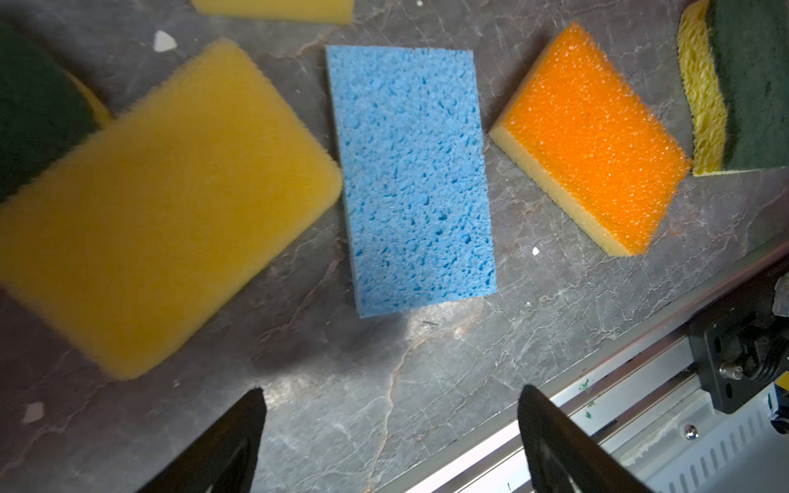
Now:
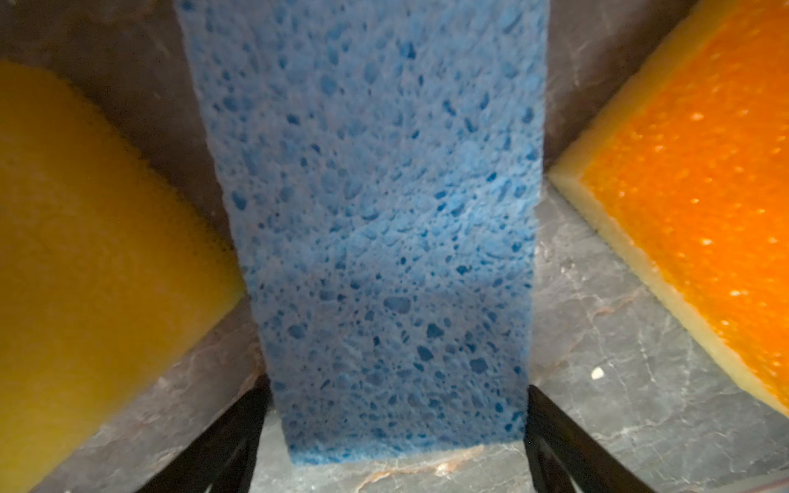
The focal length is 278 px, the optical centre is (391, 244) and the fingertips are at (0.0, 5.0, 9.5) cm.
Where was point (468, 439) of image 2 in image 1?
[466, 291]
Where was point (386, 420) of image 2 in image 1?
[419, 277]
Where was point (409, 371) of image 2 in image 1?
[431, 242]
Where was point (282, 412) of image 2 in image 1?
[358, 271]
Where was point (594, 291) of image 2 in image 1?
[522, 198]
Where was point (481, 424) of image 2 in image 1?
[472, 279]
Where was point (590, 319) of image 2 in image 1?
[524, 215]
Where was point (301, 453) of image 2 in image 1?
[368, 304]
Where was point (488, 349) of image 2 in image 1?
[470, 227]
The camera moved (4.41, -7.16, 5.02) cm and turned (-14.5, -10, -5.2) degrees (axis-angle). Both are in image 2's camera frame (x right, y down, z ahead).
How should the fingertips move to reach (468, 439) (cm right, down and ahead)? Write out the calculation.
In image 1: (466, 291)
Lens distortion: small
Without the rotation = (466, 291) rotated by (14.5, 10, 5.2) degrees = (518, 230)
Parallax in y = 230 - 439 = -209 px
Pixels from centre = 230 - 244 = -14 px
Depth = (focal length · move down - pixels from centre · move ahead) / parallax = (278 · (-7.16) - (-14) · 5.02) / (-209) = (-1990.48 - (-70.28)) / (-209) = -1920.2 / (-209) = 9.2 cm
Right of the camera ≈ 2.6 cm
Down from the camera ≈ 6.1 cm
From the fingertips = (right, down, depth) - fingertips = (2.6, 6.1, 9.2) - (0.0, 5.0, 9.5) = (2.6, 1.1, -0.3) cm
Would closing now pinch that exact spot? maybe
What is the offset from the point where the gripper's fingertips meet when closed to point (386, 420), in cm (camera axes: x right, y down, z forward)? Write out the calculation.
In image 1: (419, 277)
Lens distortion: small
Without the rotation = (419, 277) rotated by (14.5, 10, 5.2) degrees = (470, 211)
Parallax in y = 211 - 420 = -209 px
Pixels from centre = 211 - 244 = -33 px
Depth = (focal length · move down - pixels from centre · move ahead) / parallax = (278 · (-7.16) - (-33) · 5.02) / (-209) = (-1990.48 - (-165.66)) / (-209) = -1824.82 / (-209) = 8.7 cm
Right of the camera ≈ -0.2 cm
Down from the camera ≈ 5.2 cm
From the fingertips = (right, down, depth) - fingertips = (-0.2, 5.2, 8.7) - (0.0, 5.0, 9.5) = (-0.2, 0.2, -0.8) cm
Would closing now pinch that exact spot? yes
